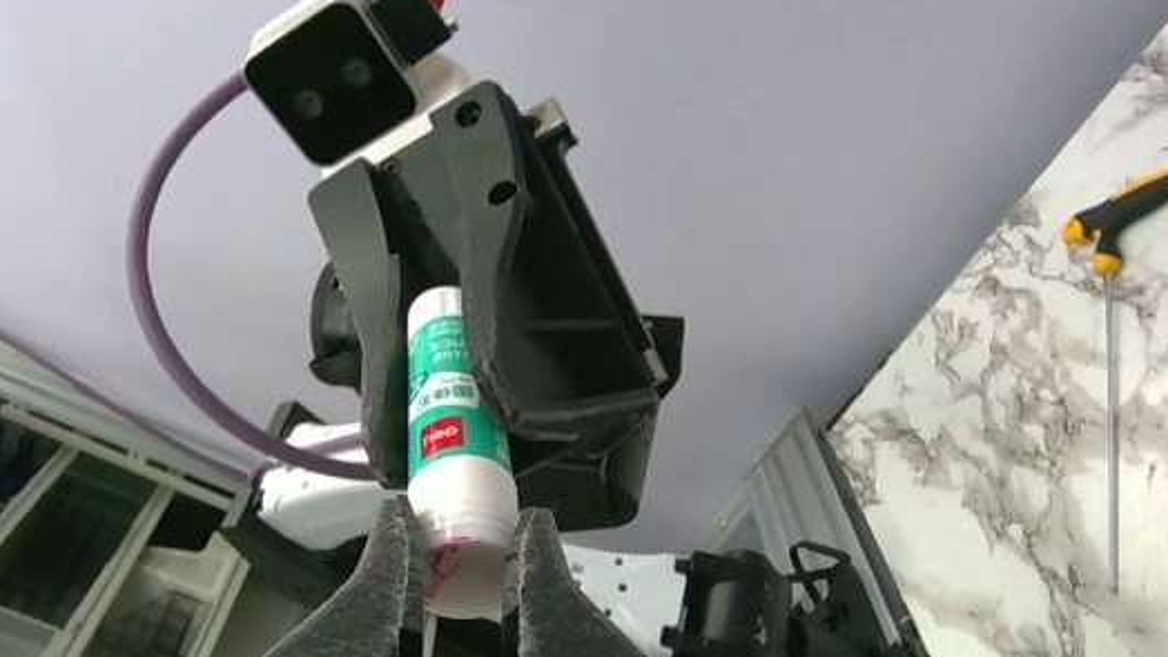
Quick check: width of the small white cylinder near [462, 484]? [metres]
0.017 m
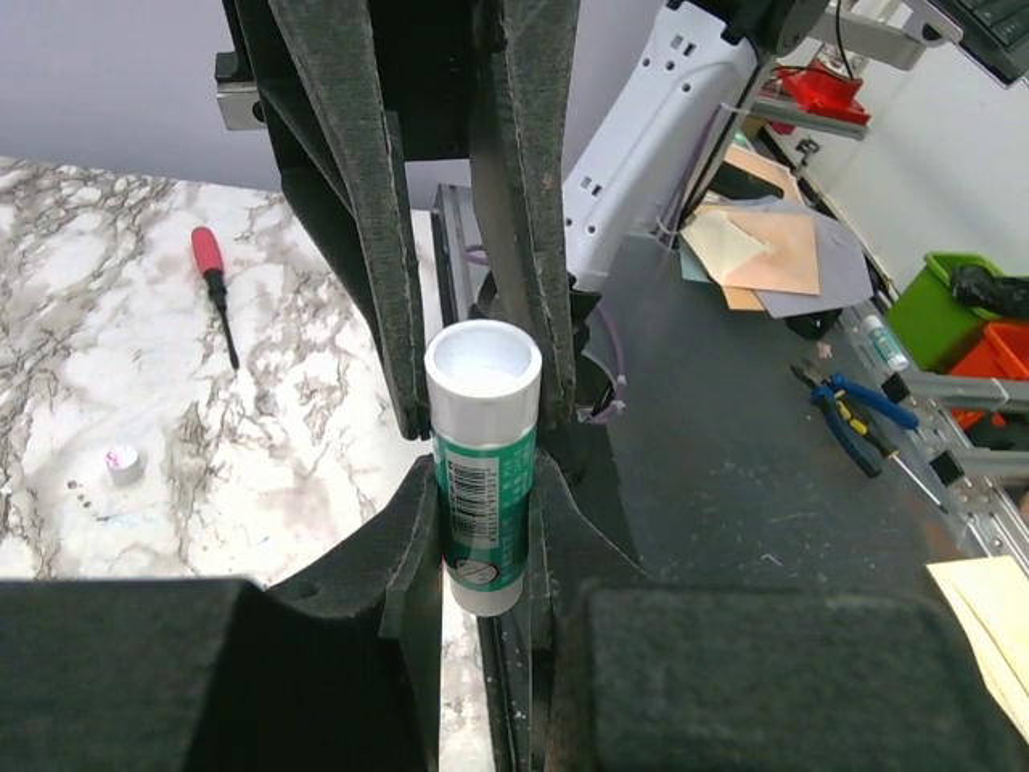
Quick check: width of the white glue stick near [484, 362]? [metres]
0.017 m
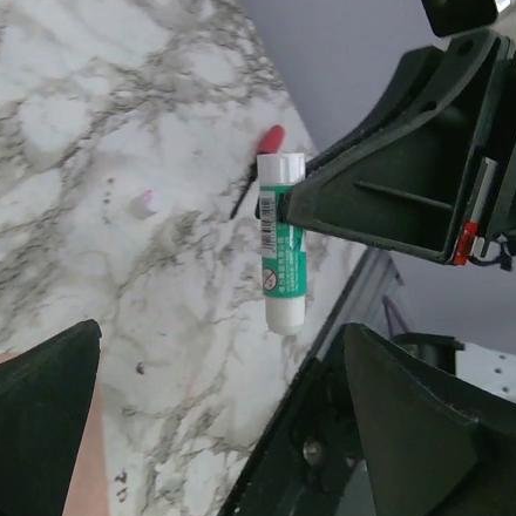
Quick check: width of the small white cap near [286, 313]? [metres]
0.016 m
